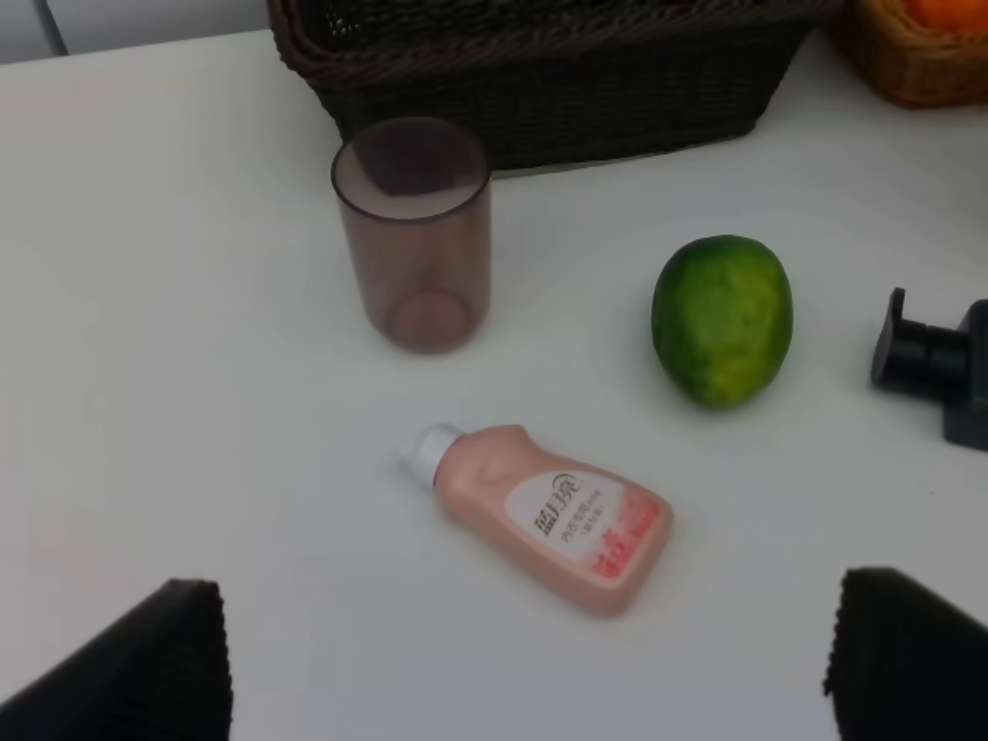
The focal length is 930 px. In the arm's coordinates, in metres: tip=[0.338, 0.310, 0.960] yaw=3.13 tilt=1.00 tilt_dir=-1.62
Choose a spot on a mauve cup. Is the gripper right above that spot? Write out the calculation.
Mauve cup: at (412, 232)
Where the gripper would land: below the picture
Offset right in the picture ≈ -0.030 m
Offset up in the picture ≈ 0.224 m
Picture right, in the arm's axes = (cos(yaw), sin(yaw)) = (cos(3.13), sin(3.13)) = (-1.000, 0.012)
Picture up, in the arm's axes = (-sin(yaw), cos(yaw)) = (-0.012, -1.000)
Move = offset right * picture right + offset up * picture up = -0.030 * (-1.000, 0.012) + 0.224 * (-0.012, -1.000) = (0.027, -0.224) m
Goal = tip + move = (0.338, 0.310) + (0.027, -0.224) = (0.365, 0.086) m
Distance to move = sqrt(0.027^2 + (-0.224)^2) = 0.226 m
Lined up (within 0.02 m)? 0.226 >= 0.02, so no
